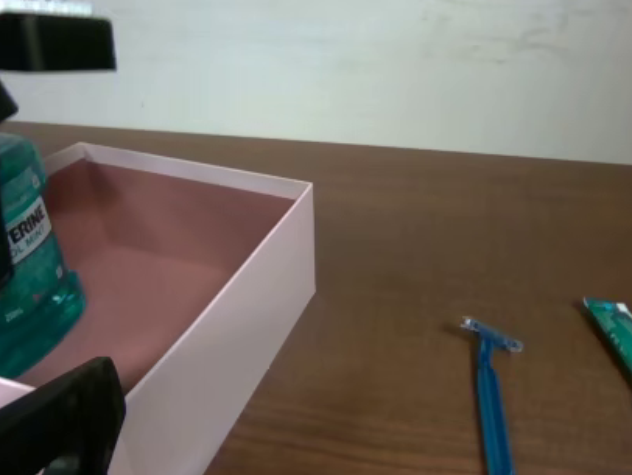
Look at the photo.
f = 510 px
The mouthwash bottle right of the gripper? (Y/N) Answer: N
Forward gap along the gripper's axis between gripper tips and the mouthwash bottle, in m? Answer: Approx. 0.163 metres
